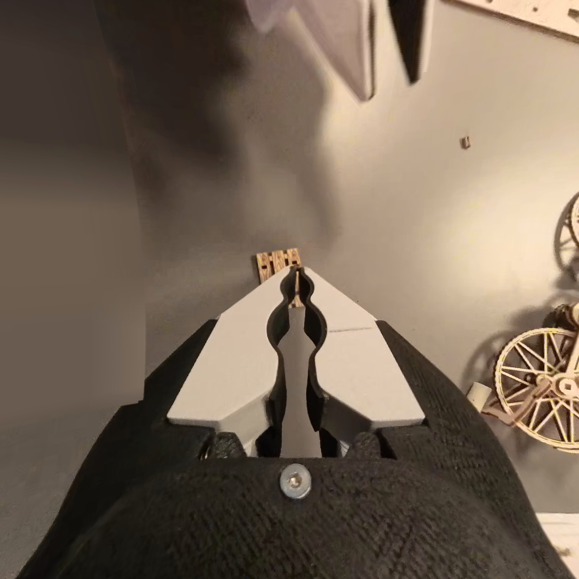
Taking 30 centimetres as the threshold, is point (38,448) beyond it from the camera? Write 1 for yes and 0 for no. 0
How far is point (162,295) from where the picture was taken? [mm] It's about 161 millimetres away.
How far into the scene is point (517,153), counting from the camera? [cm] Close to 17.2 centimetres.
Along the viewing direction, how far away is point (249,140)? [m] I'd say 0.165 metres.
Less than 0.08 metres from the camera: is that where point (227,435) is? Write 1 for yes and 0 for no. 1
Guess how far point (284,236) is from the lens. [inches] 6.5 inches from the camera.
